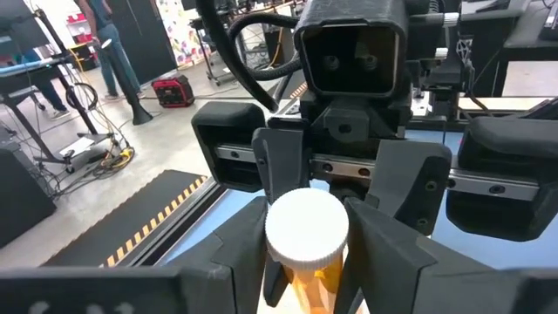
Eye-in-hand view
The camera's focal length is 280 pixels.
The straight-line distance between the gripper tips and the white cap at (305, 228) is 25 millimetres.
